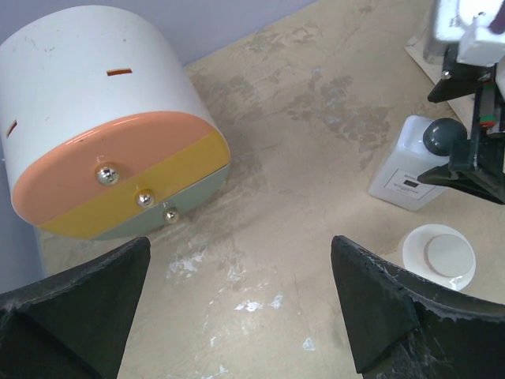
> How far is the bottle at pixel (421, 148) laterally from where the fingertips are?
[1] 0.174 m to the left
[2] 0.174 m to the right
[2]
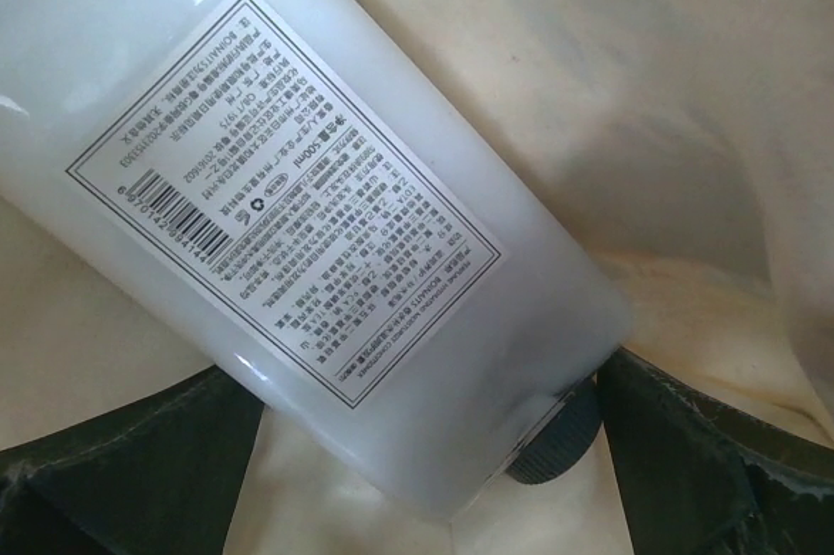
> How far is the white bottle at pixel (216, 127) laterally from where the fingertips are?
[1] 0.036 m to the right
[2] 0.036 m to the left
[2]
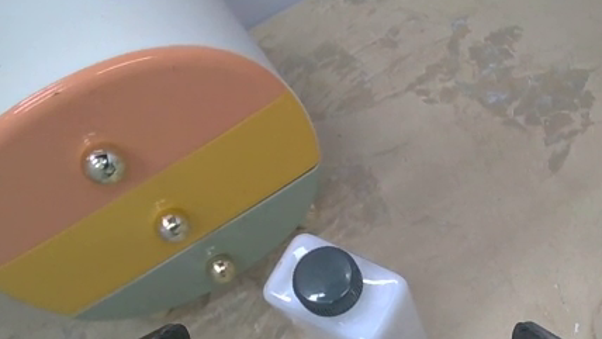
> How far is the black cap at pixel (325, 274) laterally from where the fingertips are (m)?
0.018 m to the left
